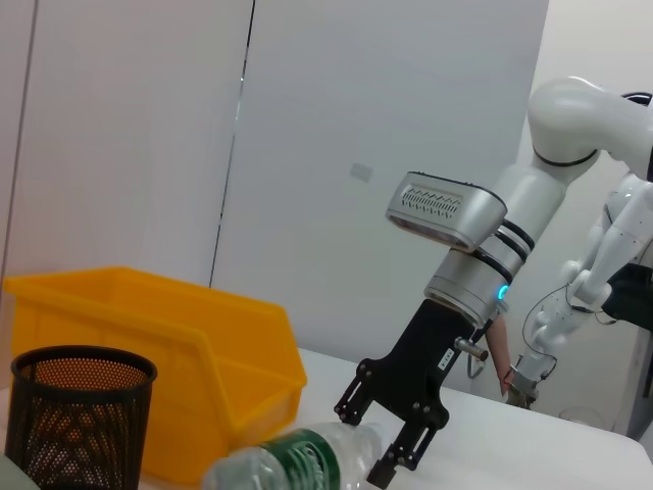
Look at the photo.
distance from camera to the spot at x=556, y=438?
Its depth is about 699mm.
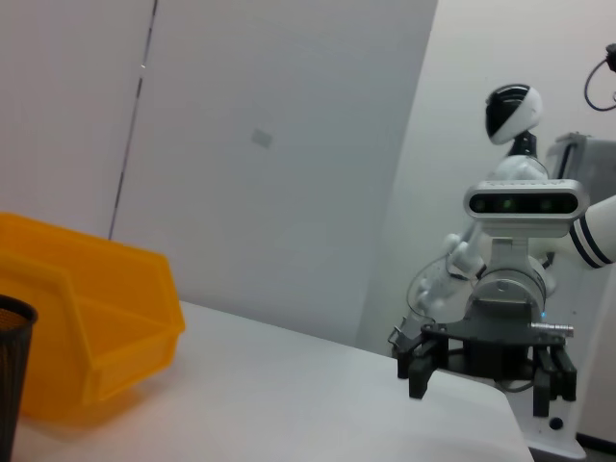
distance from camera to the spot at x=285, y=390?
Its depth is about 608mm.
